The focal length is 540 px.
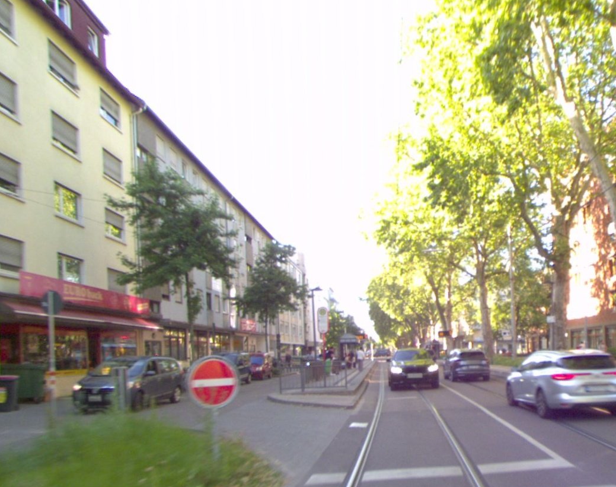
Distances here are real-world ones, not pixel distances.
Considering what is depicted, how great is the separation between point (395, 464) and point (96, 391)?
1148cm

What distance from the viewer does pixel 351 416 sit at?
524 inches

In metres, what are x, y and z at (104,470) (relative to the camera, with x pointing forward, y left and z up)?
(7.06, 2.44, -2.82)

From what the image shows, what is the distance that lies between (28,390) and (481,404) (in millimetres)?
14981

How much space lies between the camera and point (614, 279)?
139 ft

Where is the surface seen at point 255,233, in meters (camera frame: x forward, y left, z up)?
(59.56, 4.55, 0.68)

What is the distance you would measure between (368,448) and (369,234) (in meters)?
55.5

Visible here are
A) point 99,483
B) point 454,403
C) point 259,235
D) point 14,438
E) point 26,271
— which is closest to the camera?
point 99,483

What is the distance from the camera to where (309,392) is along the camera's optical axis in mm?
20108

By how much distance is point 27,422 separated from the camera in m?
16.1

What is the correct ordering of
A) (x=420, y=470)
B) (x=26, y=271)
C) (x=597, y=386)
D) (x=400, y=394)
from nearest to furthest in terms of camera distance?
(x=420, y=470) → (x=597, y=386) → (x=400, y=394) → (x=26, y=271)

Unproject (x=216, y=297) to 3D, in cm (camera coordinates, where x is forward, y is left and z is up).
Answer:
(4380, 637, -429)

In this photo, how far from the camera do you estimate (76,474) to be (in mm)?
7176

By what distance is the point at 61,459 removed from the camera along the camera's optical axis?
23.8ft

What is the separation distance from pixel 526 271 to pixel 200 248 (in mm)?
52308

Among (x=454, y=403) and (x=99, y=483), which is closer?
(x=99, y=483)

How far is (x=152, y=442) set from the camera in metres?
7.98

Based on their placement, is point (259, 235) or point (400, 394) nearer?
point (400, 394)

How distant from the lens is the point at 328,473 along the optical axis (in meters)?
7.27

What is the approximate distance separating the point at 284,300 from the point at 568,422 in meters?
30.8

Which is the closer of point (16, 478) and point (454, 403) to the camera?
point (16, 478)

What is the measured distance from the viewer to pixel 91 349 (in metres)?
30.4

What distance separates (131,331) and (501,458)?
2514 centimetres
